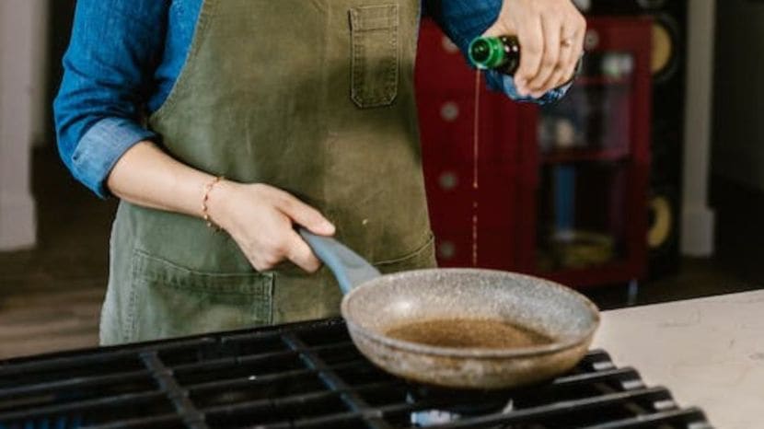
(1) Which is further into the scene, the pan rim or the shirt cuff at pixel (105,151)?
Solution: shirt cuff
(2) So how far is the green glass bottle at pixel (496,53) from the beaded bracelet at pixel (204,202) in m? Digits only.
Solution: 0.40
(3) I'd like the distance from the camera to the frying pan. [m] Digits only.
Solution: 2.11
